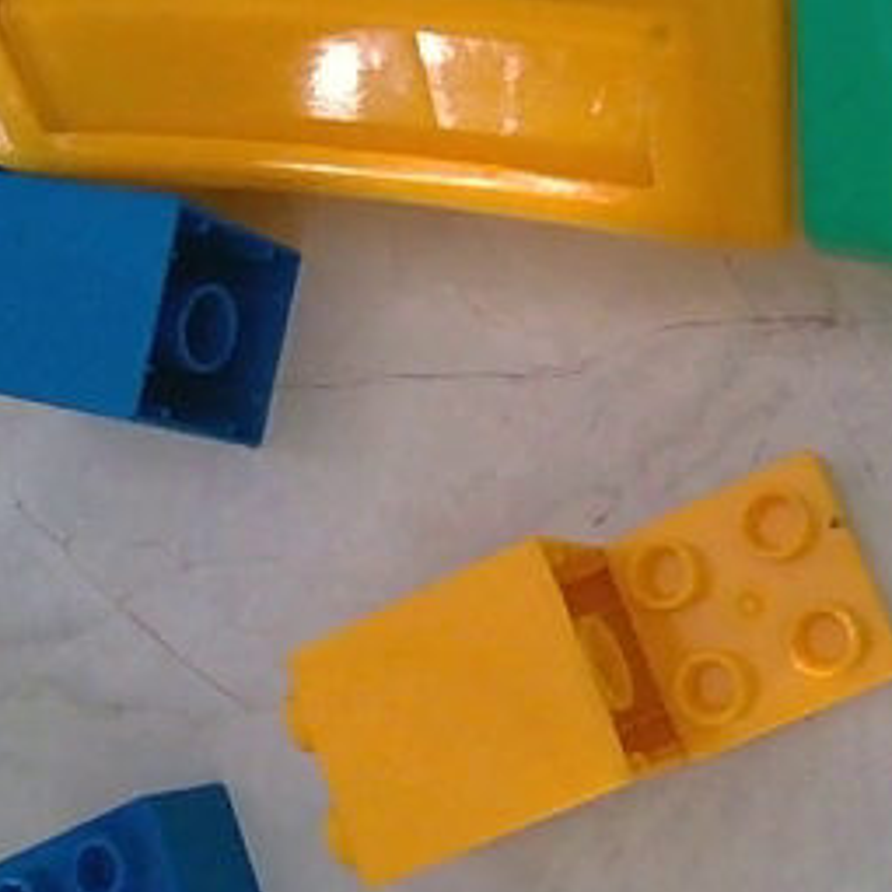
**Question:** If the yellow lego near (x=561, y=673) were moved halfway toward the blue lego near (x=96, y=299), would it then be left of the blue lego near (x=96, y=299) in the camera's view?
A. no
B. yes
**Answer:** A.

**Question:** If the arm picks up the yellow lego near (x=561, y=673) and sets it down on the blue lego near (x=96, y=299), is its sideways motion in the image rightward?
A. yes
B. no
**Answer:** B.

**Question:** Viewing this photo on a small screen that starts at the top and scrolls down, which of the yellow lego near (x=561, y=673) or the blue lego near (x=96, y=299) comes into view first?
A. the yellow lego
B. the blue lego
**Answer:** B.

